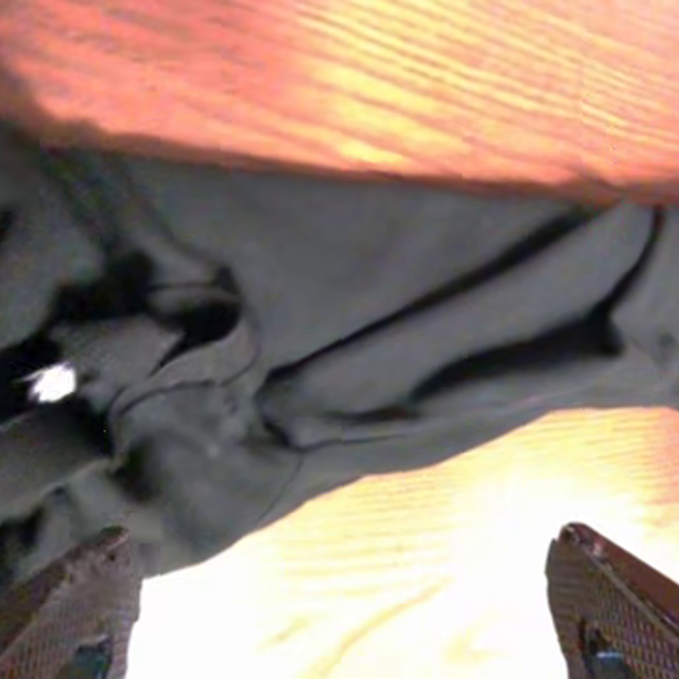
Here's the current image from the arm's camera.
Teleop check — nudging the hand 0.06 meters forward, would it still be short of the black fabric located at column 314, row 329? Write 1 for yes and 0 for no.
1
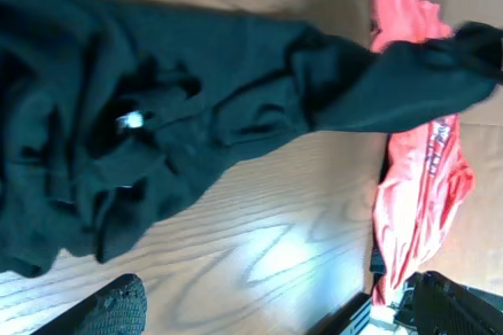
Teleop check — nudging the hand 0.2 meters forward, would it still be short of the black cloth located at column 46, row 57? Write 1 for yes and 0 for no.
0
